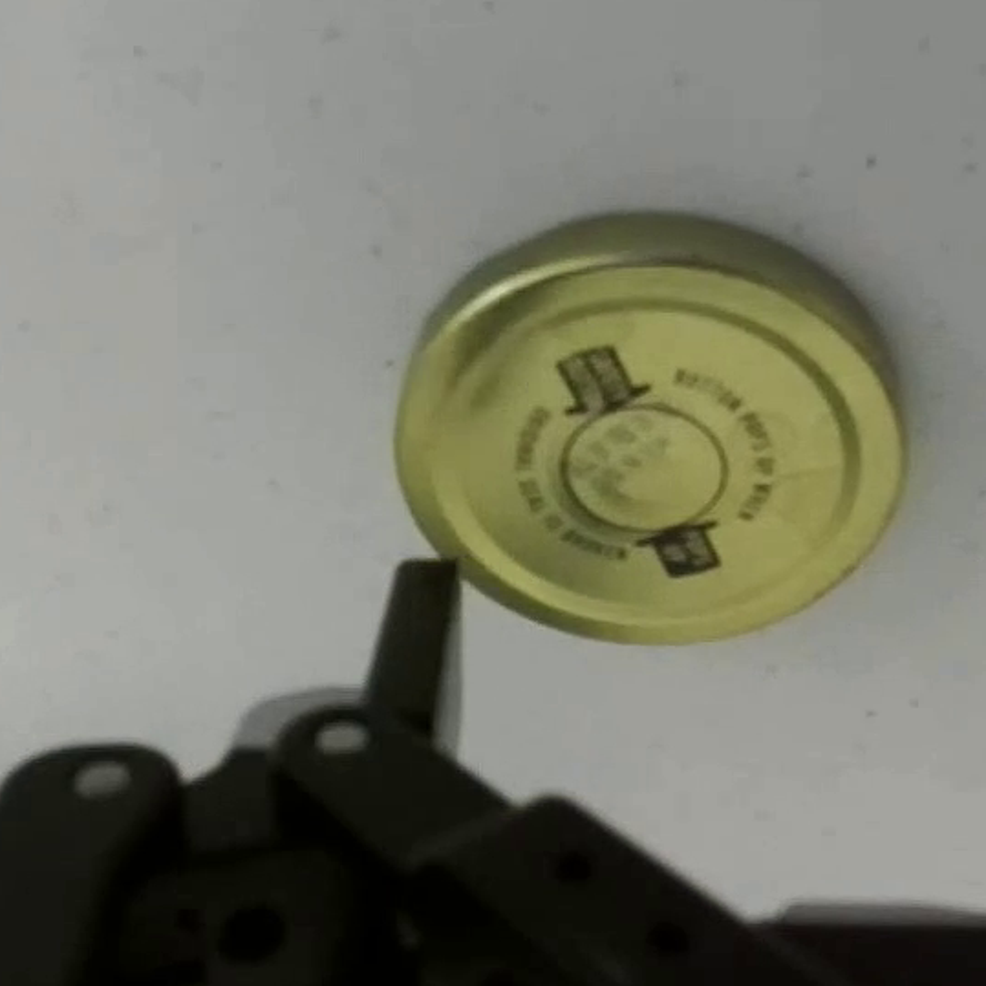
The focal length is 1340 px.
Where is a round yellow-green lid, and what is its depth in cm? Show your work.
Pixel: (648, 443)
Edges: (397, 428), (900, 428)
Apparent size = 900 - 397 = 503 px
True size ≈ 6.4 cm
Depth = focal length · true size / apparent size = 1340 · 6.4 / 503 = 17.0 cm
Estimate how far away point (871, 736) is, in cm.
22.3
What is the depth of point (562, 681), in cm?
21.8
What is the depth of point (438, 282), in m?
0.17
